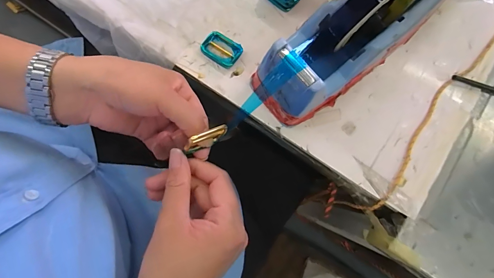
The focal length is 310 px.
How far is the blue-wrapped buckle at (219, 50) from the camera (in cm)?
35.7
